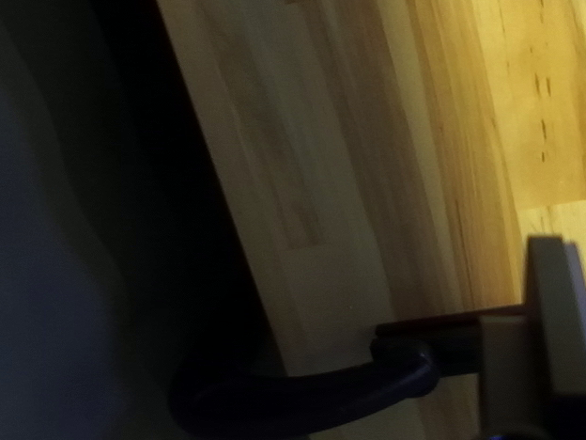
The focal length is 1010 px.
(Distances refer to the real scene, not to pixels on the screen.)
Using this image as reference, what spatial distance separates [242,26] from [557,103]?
126 mm

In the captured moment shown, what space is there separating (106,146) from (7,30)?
3.02 inches

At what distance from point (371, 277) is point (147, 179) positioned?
16.9 centimetres

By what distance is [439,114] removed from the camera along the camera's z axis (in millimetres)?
396

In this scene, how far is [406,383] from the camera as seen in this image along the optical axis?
411 millimetres

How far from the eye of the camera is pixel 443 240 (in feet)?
1.372

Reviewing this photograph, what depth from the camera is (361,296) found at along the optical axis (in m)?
0.440

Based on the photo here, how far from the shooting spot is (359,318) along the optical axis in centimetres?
44.5

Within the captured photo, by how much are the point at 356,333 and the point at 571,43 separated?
160 millimetres

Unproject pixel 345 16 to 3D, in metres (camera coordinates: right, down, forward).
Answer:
(0.021, -0.077, 0.389)

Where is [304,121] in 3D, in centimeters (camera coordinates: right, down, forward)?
(0.6, -3.9, 41.2)

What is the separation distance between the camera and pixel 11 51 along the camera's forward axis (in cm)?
48.0

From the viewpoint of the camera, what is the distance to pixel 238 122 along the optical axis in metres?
0.419

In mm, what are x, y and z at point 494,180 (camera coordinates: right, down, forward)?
(82, -16, 402)

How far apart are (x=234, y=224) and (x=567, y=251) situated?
36.2cm

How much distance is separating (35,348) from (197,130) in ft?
0.389

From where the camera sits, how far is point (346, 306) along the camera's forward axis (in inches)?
17.49

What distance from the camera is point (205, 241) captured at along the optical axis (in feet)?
1.900
